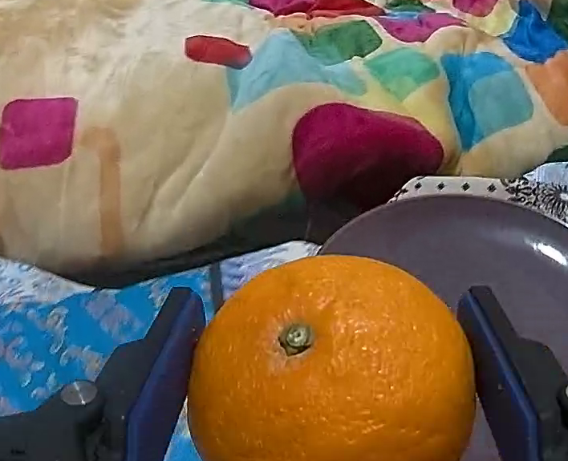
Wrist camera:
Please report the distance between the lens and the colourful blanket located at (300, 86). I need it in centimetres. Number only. 45
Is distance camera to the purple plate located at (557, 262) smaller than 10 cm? no
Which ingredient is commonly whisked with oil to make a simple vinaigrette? Vinegar
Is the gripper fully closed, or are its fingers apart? Its fingers are apart.
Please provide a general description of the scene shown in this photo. A round orange fruit with a small green stem end is positioned between two dark gripper fingers in the foreground. Behind it are a dark purplish plate and a soft, cream-coloured fabric decorated with multicoloured patches. Patterned cloth, including a blue section, is visible beneath and around these items.
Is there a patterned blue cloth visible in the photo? Yes, there is.
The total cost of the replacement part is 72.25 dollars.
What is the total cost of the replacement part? 72.25 dollars
